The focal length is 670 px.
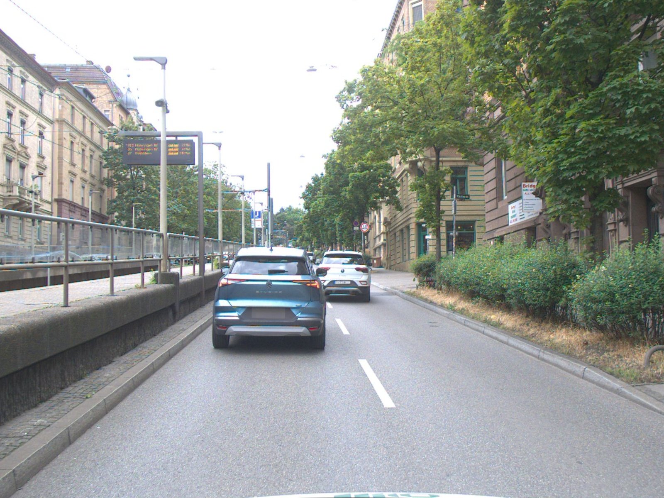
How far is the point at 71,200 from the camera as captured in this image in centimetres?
6331

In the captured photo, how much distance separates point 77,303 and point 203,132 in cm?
925

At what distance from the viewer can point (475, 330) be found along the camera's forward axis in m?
13.6

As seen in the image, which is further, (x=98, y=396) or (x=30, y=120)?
(x=30, y=120)

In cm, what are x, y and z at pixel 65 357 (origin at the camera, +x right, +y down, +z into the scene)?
(-260, 102, 664)

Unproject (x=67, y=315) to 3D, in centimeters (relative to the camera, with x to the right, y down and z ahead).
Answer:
(-255, 61, 653)

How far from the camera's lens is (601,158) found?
9422mm

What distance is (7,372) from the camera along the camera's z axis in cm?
508

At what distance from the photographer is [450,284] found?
760 inches

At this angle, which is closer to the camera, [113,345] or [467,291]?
[113,345]

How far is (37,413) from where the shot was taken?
5.78 meters

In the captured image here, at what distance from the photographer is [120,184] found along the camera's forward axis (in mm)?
71472

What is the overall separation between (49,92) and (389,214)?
30885 millimetres

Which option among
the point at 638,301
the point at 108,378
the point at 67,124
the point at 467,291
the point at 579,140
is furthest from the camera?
the point at 67,124

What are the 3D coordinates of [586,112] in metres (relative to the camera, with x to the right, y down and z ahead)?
(3.62, -1.85, 9.43)

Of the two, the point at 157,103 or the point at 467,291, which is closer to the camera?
the point at 157,103

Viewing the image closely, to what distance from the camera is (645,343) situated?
27.9 ft

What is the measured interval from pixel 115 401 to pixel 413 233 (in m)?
38.1

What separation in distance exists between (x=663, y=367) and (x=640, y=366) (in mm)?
265

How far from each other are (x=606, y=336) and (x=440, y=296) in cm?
1062

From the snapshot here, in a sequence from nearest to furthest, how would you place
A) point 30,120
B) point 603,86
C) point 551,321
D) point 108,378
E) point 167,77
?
point 108,378
point 603,86
point 551,321
point 167,77
point 30,120

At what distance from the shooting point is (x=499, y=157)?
21.9 meters

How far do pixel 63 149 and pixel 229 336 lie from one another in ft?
190
